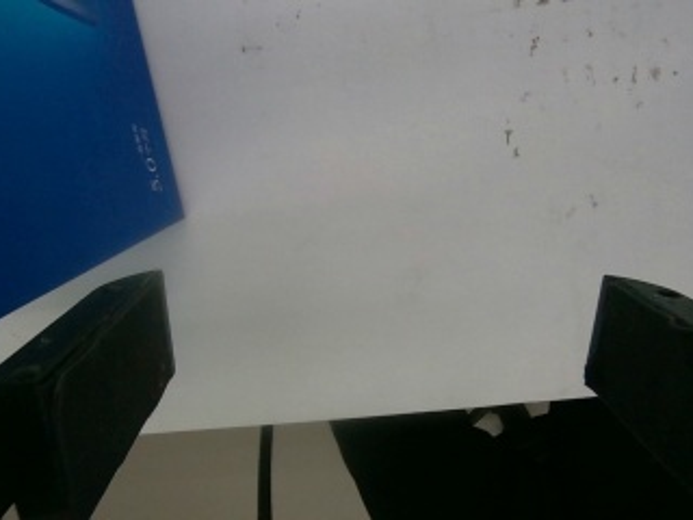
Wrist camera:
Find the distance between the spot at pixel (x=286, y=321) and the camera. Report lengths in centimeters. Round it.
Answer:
The spot at pixel (x=286, y=321) appears at a camera distance of 28 centimeters.
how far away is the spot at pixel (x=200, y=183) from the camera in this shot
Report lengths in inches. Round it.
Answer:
The camera sees the spot at pixel (x=200, y=183) at a depth of 10 inches.
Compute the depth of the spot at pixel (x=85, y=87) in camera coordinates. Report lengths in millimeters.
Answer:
The depth of the spot at pixel (x=85, y=87) is 177 millimeters.
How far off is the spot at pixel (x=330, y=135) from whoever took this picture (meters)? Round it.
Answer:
Relative to the camera, the spot at pixel (x=330, y=135) sits at a depth of 0.25 meters.
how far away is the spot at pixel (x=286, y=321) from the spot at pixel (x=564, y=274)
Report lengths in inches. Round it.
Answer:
As the crow flies, the spot at pixel (x=564, y=274) to the spot at pixel (x=286, y=321) is 6 inches.
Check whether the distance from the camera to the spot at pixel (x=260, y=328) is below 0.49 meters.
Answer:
yes
